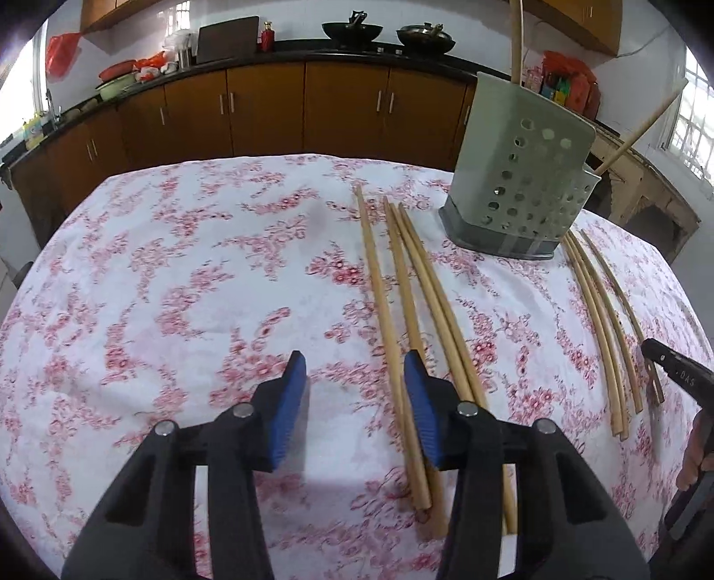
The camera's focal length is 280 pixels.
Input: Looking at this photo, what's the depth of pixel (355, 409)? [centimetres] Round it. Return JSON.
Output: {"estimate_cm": 13}
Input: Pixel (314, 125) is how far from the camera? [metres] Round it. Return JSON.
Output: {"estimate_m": 1.15}
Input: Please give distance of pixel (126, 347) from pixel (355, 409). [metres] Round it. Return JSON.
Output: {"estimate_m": 0.15}
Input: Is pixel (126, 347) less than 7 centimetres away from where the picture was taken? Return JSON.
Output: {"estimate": false}
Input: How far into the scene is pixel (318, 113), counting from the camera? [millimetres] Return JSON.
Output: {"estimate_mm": 1101}
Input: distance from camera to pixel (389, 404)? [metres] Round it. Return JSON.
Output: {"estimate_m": 0.13}
